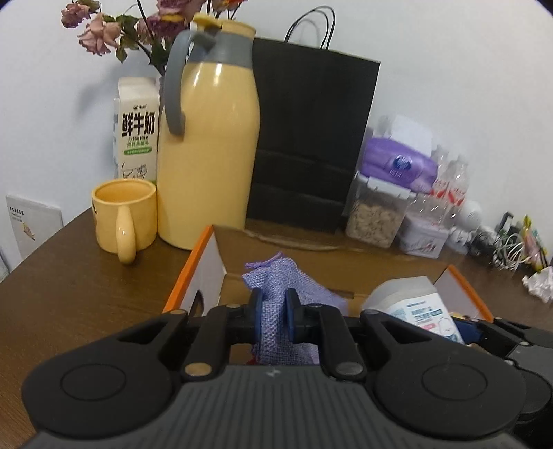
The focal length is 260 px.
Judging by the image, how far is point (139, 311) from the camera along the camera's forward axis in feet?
0.772

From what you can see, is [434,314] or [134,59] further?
[134,59]

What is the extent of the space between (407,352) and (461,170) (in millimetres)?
610

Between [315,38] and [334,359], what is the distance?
55.3 cm

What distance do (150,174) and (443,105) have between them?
0.632 m

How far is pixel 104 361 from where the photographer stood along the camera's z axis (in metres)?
0.052

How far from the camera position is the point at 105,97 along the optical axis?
1.575 ft

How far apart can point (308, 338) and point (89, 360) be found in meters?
0.080

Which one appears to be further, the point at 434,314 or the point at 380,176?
the point at 380,176

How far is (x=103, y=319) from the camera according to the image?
0.691 ft

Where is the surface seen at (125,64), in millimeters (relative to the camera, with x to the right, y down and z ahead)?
(-355, -396, 444)

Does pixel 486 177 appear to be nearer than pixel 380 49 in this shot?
No

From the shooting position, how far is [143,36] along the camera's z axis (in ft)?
1.033

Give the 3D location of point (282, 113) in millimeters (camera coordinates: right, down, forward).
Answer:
(13, -196, 402)

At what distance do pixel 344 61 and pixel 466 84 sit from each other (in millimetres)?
351

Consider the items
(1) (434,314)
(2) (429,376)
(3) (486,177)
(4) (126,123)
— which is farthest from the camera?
(3) (486,177)

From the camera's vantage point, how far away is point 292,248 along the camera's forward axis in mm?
292

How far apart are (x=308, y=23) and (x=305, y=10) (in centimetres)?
3.4

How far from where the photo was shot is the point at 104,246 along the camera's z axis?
0.298 m

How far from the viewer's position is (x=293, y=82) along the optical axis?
0.376 meters

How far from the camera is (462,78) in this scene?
0.402 meters

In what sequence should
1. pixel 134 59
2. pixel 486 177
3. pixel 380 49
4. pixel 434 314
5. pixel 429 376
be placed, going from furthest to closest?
pixel 486 177
pixel 134 59
pixel 380 49
pixel 434 314
pixel 429 376

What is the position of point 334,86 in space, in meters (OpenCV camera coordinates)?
(0.097, -0.237, 0.367)
